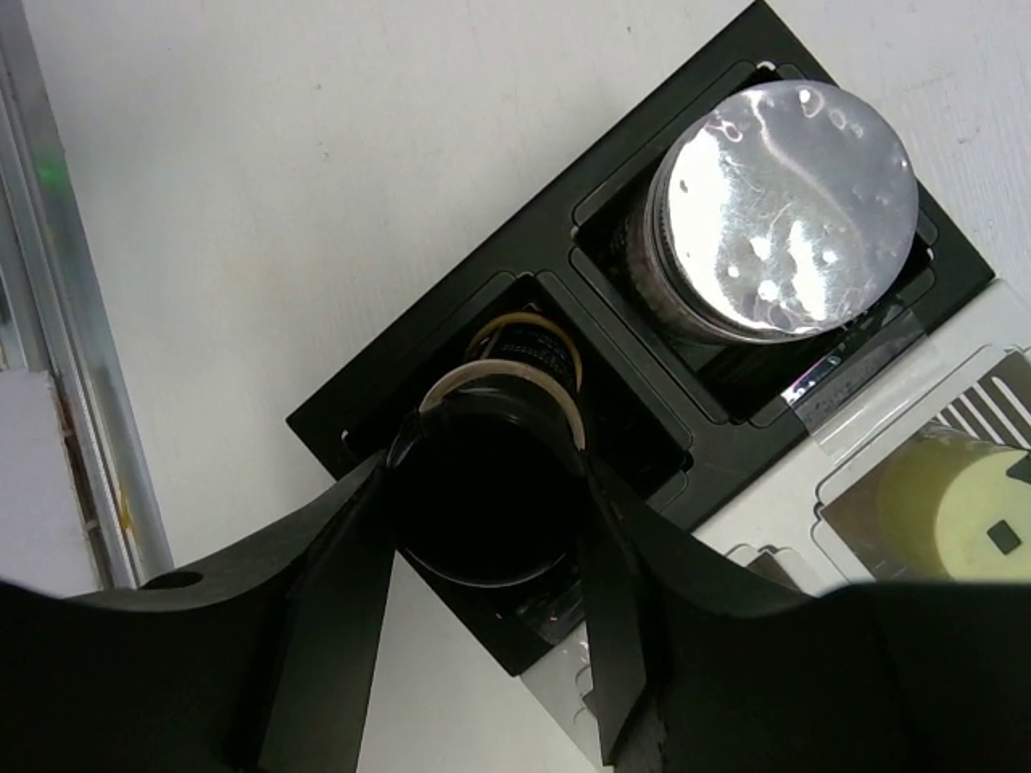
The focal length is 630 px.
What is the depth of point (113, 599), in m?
0.07
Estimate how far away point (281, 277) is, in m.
0.32
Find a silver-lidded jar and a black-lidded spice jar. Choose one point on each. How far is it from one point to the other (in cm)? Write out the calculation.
Silver-lidded jar: pixel (785, 190), depth ≈ 13.8 cm
Black-lidded spice jar: pixel (484, 516), depth ≈ 13.4 cm
Difference in the image plane ≈ 9.7 cm
Depth difference = 13.8 - 13.4 = 0.4 cm
Straight-line distance = sqrt(difference in the image plane^2 + depth difference^2) = sqrt(9.7^2 + 0.4^2) = 9.7 cm
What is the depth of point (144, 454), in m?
0.33
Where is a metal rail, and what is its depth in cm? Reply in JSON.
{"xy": [73, 355], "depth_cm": 33.2}
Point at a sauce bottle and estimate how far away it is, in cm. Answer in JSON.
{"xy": [959, 508], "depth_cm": 18.2}
